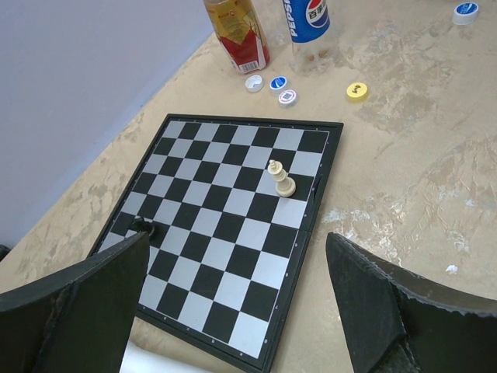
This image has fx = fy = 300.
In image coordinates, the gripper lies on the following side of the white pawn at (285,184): left.
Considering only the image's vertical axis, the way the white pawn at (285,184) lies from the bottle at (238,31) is down.
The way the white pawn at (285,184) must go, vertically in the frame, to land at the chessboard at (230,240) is down.
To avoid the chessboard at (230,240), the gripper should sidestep right.
